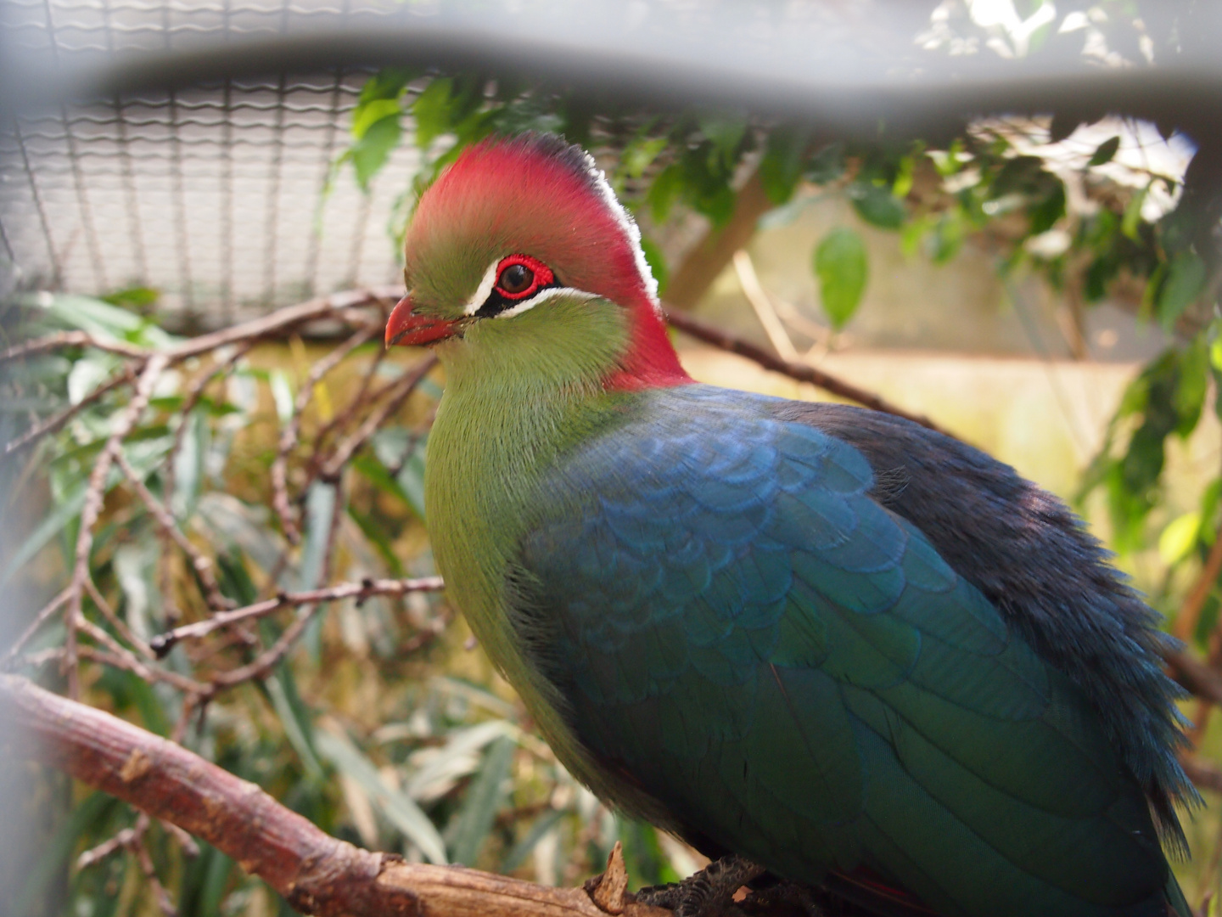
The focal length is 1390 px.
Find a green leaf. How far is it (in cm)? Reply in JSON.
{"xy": [383, 795], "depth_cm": 46.8}
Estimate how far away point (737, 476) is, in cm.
27.6
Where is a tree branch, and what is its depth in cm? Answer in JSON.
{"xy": [294, 600], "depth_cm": 32.0}
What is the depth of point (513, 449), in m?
0.29
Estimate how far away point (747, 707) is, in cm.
26.5
